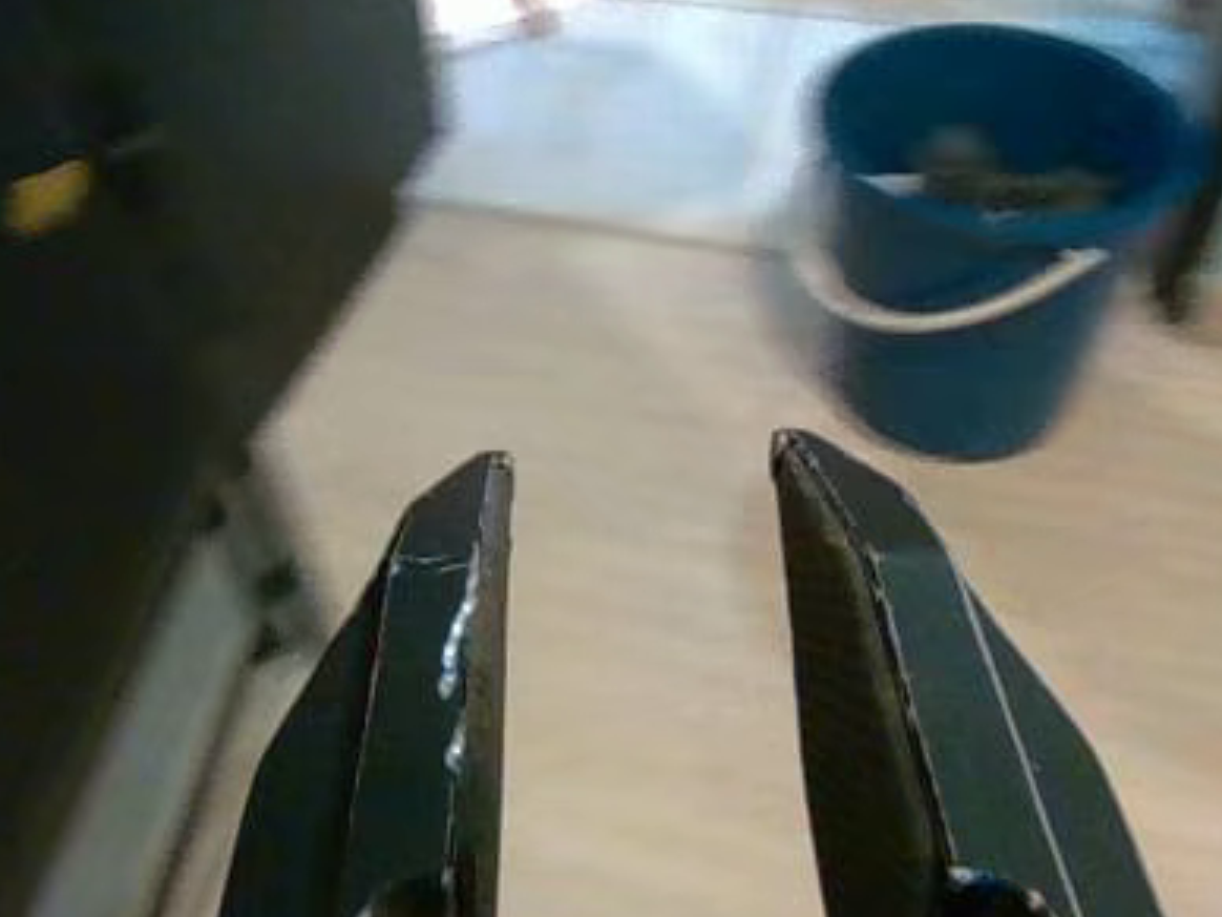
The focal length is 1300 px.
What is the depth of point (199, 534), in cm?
70.1
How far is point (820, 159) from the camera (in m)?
0.959
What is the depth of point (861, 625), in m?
0.083
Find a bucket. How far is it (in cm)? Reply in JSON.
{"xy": [965, 313], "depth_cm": 89.3}
